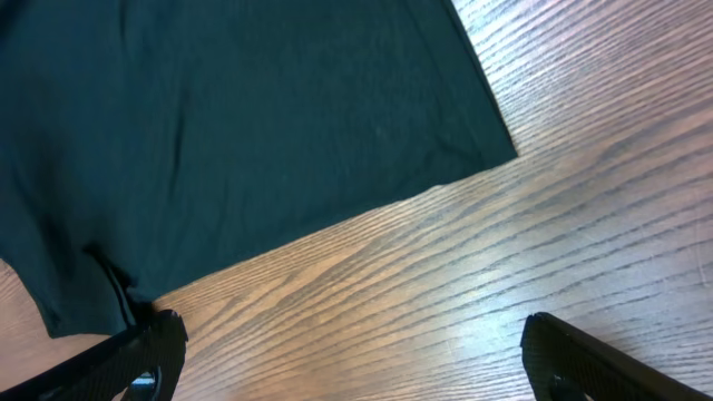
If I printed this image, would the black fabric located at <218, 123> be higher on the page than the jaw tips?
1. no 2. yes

2

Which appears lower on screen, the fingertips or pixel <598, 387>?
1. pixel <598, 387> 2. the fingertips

1

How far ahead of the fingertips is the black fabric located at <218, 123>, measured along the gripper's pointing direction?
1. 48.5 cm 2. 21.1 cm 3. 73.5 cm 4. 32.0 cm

2

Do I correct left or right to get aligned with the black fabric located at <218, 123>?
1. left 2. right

1

